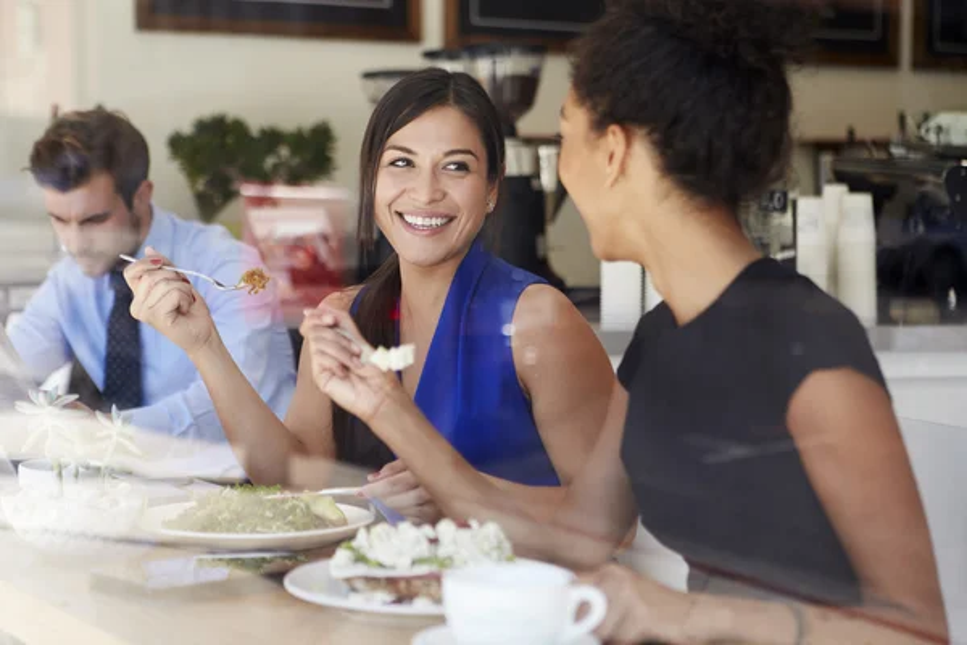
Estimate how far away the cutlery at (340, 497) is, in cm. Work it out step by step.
Edges: (273, 493), (402, 521)
Real size ≈ 12.2 cm
Size in pixels = √((402 − 273)² + (521 − 493)²) = 132 px
Focal length ≈ 2240 px
Distance from the camera = focal length × real size / size in pixels = 2240 × 12.2 / 132 = 207.0 cm
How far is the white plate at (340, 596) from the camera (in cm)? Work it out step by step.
Edges: (284, 576), (443, 611)
Real size ≈ 13.6 cm
Size in pixels = √((443 − 284)² + (611 − 576)²) = 163 px
Distance from the camera = focal length × real size / size in pixels = 2240 × 13.6 / 163 = 186.9 cm
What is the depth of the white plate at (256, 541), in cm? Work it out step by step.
Edges: (141, 524), (367, 525)
Real size ≈ 20.2 cm
Size in pixels = √((367 − 141)² + (525 − 524)²) = 226 px
Distance from the camera = focal length × real size / size in pixels = 2240 × 20.2 / 226 = 200.2 cm
